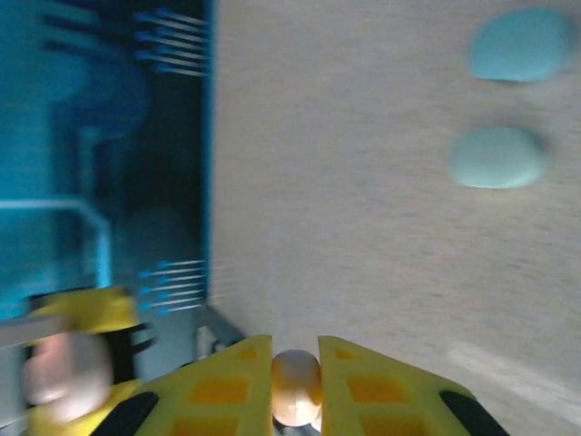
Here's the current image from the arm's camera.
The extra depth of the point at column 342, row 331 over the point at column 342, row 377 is thirty-four centimetres.
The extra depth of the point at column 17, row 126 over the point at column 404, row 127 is thirty-one centimetres.
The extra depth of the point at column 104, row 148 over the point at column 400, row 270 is thirty-eight centimetres.
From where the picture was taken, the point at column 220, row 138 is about seventy-two centimetres away.
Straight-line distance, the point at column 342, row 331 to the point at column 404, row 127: twenty-three centimetres.
